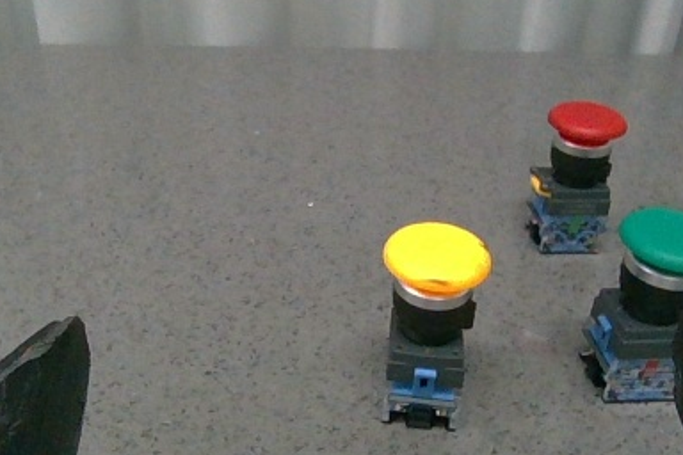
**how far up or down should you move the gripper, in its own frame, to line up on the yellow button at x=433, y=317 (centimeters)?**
Shift 10.3 cm down.

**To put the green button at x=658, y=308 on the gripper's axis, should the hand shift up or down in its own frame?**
Shift down.

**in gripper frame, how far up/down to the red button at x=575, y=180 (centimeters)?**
It's 11.3 cm down in the gripper's frame.

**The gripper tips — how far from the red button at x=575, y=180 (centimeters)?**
Something like 29.9 cm.

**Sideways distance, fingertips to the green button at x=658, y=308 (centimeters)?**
Best guess: 12.9 cm to the right.

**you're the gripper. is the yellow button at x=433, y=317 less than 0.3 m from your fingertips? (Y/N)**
Y

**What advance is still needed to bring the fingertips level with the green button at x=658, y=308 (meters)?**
Roughly 0.136 m.

